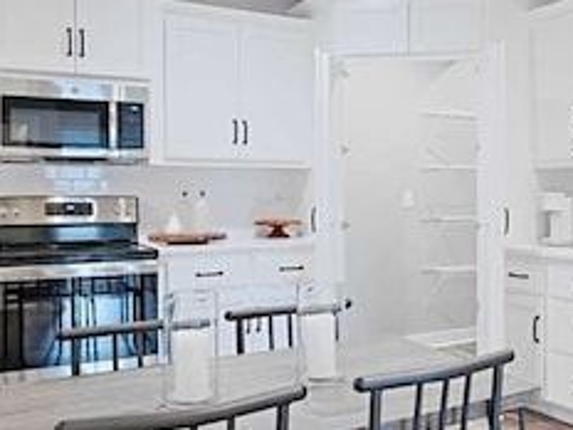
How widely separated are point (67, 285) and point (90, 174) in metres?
0.84

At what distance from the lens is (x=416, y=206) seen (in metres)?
5.83

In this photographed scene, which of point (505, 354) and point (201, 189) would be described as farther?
point (201, 189)

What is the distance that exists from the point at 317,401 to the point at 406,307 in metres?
3.93

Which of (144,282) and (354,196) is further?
(354,196)

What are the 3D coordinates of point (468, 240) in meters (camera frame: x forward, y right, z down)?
(5.75, 1.38, 0.20)

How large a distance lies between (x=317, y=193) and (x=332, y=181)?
0.12 metres

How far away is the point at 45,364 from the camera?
424 cm

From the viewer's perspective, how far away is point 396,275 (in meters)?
5.80

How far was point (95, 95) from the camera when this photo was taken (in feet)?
14.8

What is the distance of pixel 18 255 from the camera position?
4.25 m

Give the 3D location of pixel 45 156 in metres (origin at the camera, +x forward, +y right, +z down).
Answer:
(4.43, -1.23, -0.31)

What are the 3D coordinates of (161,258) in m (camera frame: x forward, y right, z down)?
(4.43, -0.64, 0.23)

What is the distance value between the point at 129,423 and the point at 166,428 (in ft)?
0.21

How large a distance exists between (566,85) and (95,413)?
332 centimetres

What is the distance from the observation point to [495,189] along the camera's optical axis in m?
4.44

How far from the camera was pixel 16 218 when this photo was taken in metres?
4.60

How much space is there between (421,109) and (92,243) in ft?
8.24

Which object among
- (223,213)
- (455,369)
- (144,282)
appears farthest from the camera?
(223,213)

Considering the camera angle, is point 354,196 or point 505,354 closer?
point 505,354

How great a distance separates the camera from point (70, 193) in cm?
479

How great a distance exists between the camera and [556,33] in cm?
432

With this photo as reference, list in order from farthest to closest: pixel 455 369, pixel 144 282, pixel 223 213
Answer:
pixel 223 213 → pixel 144 282 → pixel 455 369
